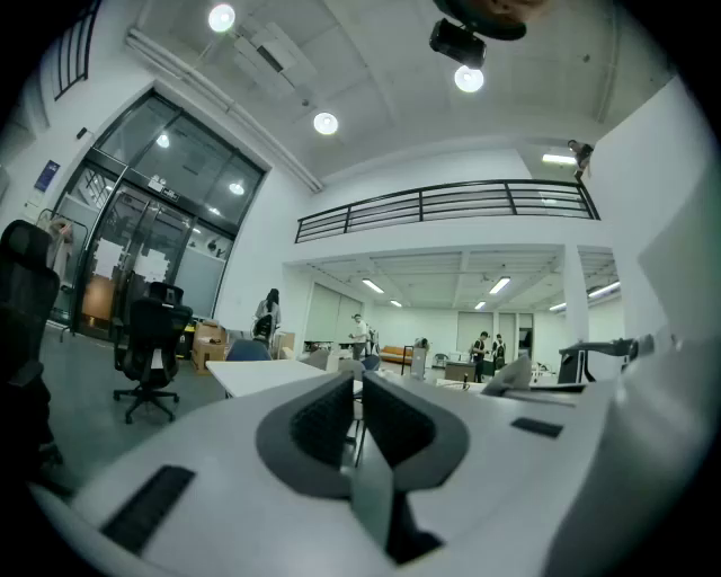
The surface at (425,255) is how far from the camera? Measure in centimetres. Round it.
313 cm
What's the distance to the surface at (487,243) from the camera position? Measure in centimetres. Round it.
194 cm
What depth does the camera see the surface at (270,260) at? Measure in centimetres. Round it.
369 cm
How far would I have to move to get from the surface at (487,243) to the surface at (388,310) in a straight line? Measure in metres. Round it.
5.06 m
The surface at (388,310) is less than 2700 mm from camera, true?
no
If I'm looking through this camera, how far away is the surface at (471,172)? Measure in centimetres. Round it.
248 cm
